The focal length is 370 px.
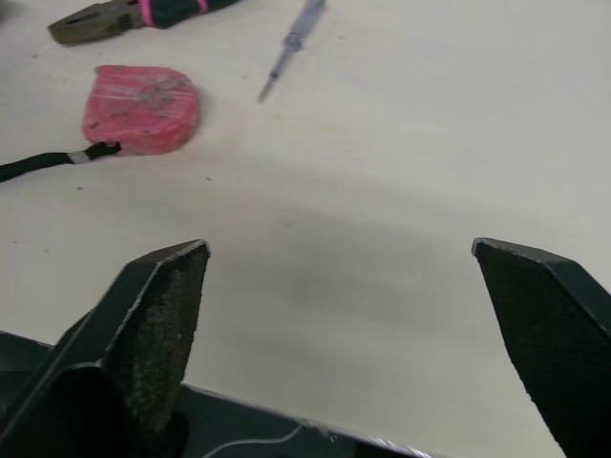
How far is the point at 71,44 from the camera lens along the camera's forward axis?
252 mm

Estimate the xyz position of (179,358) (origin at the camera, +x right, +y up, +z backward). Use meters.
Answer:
(-0.026, -0.028, -0.078)

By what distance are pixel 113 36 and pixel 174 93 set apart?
0.284ft

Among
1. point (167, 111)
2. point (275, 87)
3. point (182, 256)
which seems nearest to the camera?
point (182, 256)

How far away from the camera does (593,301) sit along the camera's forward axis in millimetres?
63

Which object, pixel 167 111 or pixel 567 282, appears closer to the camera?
pixel 567 282

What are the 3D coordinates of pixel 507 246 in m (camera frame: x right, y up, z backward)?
(0.048, -0.005, -0.090)

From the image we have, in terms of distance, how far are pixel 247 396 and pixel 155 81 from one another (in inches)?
7.22

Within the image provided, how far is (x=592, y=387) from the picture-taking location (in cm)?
6.1

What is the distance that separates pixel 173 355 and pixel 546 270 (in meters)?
0.07

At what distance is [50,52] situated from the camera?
246 mm

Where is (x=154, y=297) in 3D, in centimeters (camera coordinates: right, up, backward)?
(-2.8, -1.3, -6.8)

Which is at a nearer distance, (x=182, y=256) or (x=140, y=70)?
(x=182, y=256)

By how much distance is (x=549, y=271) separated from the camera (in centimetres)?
7.1

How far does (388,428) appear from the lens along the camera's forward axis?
138mm

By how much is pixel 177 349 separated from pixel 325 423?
89 millimetres

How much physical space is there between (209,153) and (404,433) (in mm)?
166

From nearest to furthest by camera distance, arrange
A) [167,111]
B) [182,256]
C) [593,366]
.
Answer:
[593,366] < [182,256] < [167,111]

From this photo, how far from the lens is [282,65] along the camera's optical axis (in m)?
0.26

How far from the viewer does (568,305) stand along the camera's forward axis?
65mm

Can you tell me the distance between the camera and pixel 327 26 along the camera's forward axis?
0.932 ft

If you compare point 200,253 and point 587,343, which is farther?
point 200,253

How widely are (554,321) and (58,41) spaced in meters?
0.31
